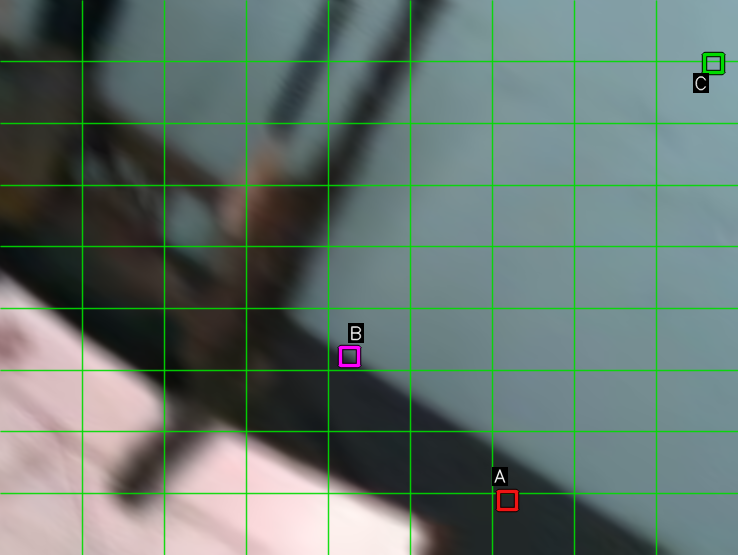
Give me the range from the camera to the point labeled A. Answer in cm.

Roughly 43.2 centimetres.

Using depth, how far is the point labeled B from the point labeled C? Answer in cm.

Roughly 22.3 centimetres.

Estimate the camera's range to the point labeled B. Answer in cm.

Roughly 47.4 centimetres.

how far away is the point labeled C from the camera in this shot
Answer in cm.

Roughly 39.2 centimetres.

